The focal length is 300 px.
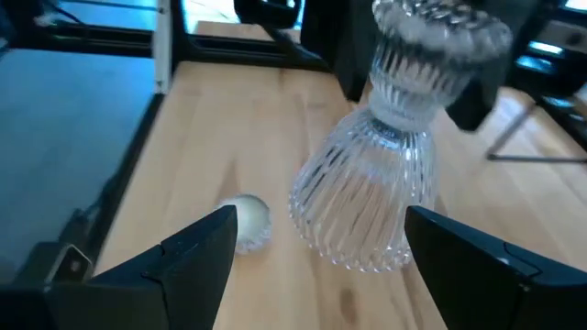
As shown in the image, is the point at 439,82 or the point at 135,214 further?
the point at 135,214

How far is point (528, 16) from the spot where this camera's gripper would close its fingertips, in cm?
11.4

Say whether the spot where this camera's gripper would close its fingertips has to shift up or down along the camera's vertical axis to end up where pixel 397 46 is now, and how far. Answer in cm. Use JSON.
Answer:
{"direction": "up", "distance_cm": 5.2}

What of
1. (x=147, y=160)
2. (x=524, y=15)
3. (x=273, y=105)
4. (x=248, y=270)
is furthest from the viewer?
(x=273, y=105)

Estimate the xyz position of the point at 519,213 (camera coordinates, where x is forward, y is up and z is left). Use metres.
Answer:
(0.405, -0.065, -0.304)

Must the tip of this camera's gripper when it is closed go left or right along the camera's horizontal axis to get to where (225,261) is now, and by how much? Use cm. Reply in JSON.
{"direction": "left", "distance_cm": 3.3}

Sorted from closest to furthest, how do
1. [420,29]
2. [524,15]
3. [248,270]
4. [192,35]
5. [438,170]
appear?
[420,29] < [524,15] < [248,270] < [438,170] < [192,35]

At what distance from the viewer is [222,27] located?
2.139ft

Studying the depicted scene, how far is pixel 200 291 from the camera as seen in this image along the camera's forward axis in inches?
2.93

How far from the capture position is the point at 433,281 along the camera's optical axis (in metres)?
0.089

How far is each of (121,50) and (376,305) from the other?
594 millimetres

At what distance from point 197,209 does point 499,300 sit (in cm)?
32.8

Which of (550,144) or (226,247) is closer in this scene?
(226,247)

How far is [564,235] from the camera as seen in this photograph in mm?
389

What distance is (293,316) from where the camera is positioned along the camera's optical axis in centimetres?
28.2

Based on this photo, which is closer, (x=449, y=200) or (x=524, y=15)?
(x=524, y=15)

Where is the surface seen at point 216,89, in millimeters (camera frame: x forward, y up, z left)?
(516, 133, 142)

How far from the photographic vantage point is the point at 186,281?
6.7cm

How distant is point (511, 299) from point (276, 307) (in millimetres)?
258

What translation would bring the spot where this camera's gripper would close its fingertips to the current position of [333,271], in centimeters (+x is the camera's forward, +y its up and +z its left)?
(20.8, -9.5, -2.7)

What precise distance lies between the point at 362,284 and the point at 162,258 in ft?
0.933

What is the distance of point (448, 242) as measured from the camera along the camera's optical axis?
3.19 inches

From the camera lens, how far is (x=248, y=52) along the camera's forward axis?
0.582 metres

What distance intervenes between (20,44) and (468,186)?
0.778 m

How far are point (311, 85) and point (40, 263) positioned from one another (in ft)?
1.501

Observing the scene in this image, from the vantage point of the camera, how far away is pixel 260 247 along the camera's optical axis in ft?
1.058

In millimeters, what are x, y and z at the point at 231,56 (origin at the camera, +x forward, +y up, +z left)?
(568, 209, 128)
